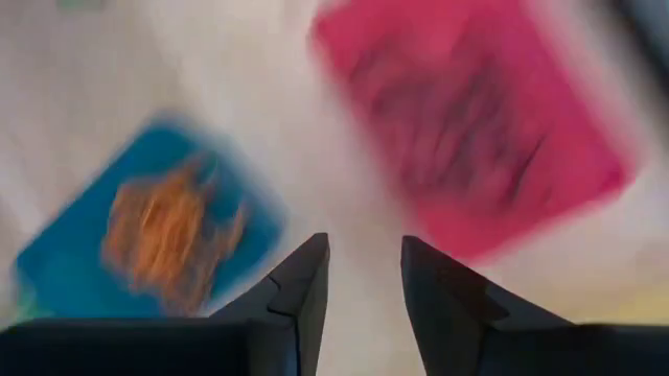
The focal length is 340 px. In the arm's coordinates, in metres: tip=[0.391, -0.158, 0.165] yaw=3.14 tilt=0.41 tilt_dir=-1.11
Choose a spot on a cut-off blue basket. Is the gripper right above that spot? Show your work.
Cut-off blue basket: pixel (79, 290)
Where the gripper would land: (389, 213)
Offset right in the picture: about -0.261 m
Offset up in the picture: about -0.068 m
Picture right, in the arm's axes = (cos(yaw), sin(yaw)) = (cos(3.14), sin(3.14)) = (-1.000, 0.002)
Picture up, in the arm's axes = (-sin(yaw), cos(yaw)) = (-0.002, -1.000)
Move = offset right * picture right + offset up * picture up = -0.261 * (-1.000, 0.002) + (-0.068) * (-0.002, -1.000) = (0.261, 0.067) m
Target = tip + move = (0.391, -0.158) + (0.261, 0.067) = (0.652, -0.091) m
Distance to move = sqrt(0.261^2 + 0.067^2) = 0.269 m
Lined up (within 0.02 m)? 0.269 >= 0.02, so no
